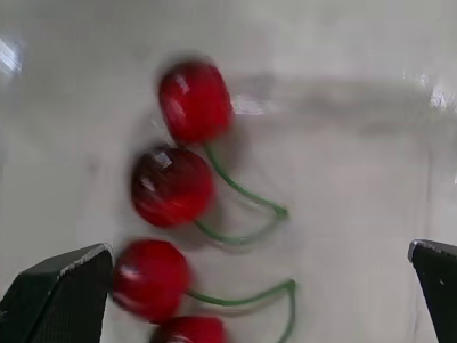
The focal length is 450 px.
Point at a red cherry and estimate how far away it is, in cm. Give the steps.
Pixel: (195, 103)
Edges: (182, 62), (208, 140)
Size in pixels = sqrt((208 - 182)^2 + (140 - 62)^2) = 82 px
Physical size: about 2.9 cm
Distance from the camera = focal length * physical size / size in pixels = 450 * 2.9 / 82 = 15.9 cm
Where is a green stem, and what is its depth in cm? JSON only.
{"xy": [288, 285], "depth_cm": 17.4}
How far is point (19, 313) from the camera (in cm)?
6.6
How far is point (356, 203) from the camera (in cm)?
17.2
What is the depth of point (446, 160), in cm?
16.5
